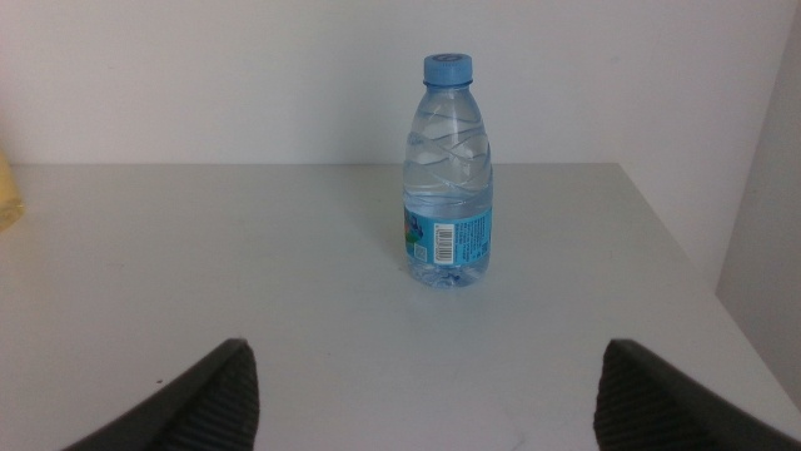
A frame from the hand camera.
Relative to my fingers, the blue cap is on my right.
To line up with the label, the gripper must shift right.
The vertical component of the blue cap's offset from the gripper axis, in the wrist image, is 0.045 metres up.
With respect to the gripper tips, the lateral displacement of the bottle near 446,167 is 0.023 metres right.
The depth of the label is 0.385 metres.
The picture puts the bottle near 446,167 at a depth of 0.365 metres.
